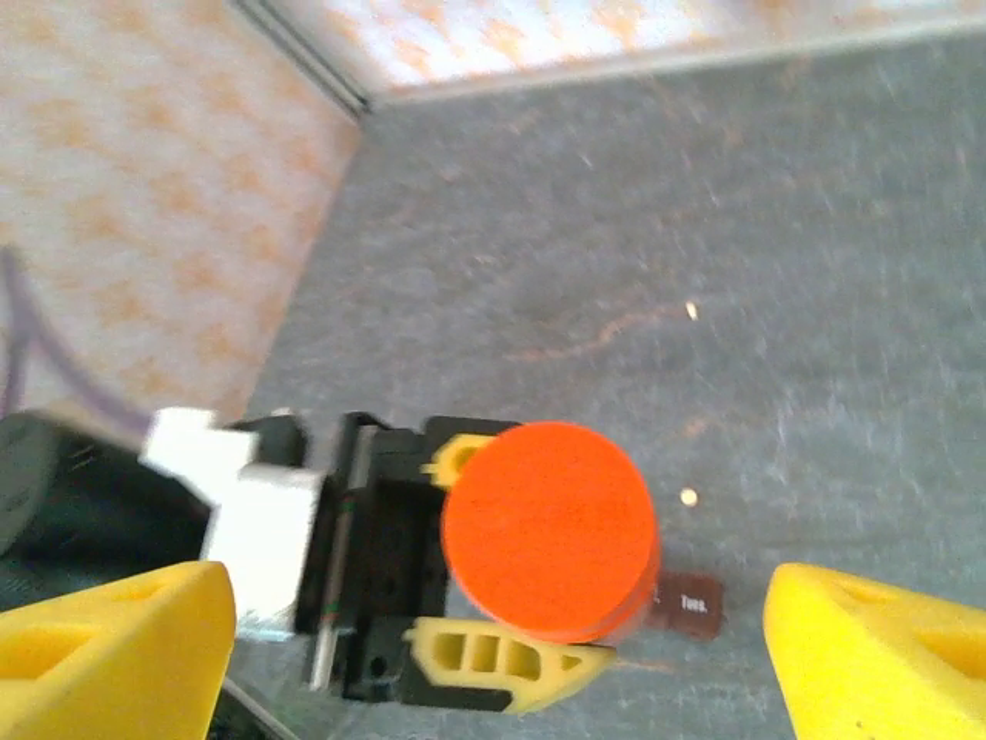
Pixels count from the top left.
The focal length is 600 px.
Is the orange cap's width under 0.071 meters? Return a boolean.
true

